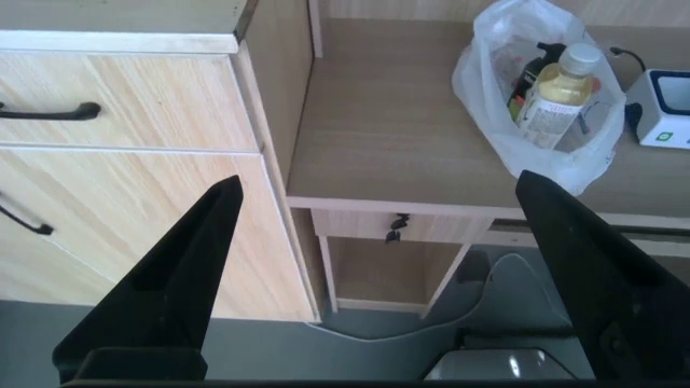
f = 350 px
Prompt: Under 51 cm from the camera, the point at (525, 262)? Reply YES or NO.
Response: NO

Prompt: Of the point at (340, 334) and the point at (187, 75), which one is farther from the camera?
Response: The farther one is the point at (340, 334).

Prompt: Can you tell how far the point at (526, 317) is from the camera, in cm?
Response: I'd say 109.9 cm.

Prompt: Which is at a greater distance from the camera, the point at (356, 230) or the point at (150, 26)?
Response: the point at (356, 230)

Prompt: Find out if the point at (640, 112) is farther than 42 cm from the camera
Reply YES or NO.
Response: YES

